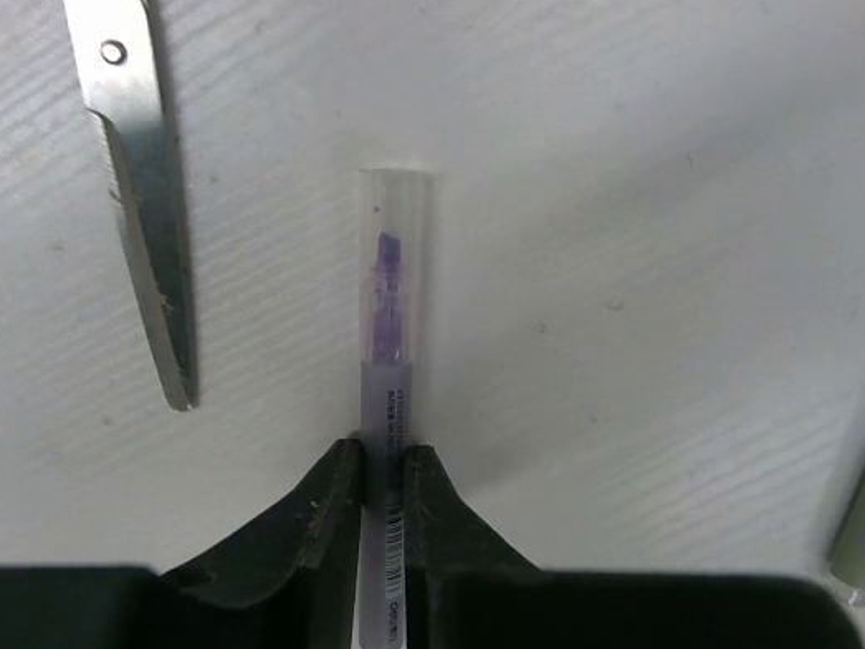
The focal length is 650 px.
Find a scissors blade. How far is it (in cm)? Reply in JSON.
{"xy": [149, 191], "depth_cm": 12.5}
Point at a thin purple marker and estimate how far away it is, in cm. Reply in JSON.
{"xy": [387, 307], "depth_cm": 13.8}
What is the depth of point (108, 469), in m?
0.148
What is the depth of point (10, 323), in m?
0.136
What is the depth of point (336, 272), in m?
0.135
